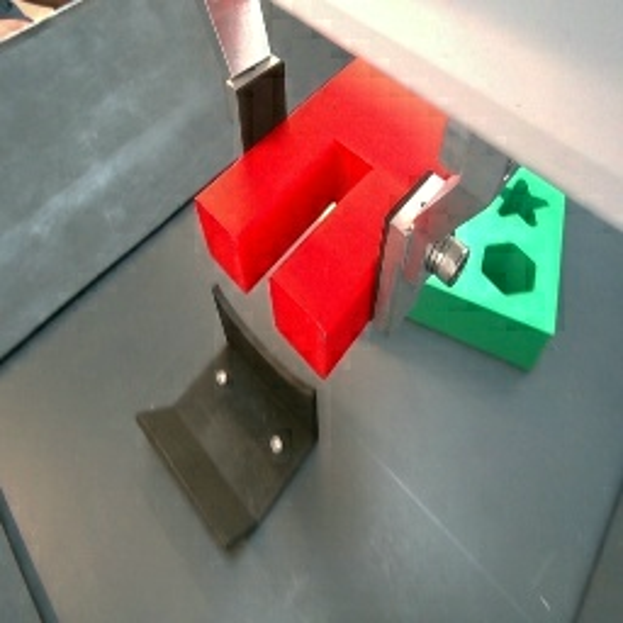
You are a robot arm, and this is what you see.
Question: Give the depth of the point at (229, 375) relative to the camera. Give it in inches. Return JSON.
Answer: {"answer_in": 14.6}

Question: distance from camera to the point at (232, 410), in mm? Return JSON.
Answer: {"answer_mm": 355}

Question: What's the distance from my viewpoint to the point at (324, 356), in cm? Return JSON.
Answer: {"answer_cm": 11.9}

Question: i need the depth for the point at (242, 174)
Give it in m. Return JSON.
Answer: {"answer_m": 0.140}

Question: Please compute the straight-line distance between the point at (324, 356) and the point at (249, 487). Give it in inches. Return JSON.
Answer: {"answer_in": 9.2}

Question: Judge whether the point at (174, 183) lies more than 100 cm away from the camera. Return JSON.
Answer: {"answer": false}

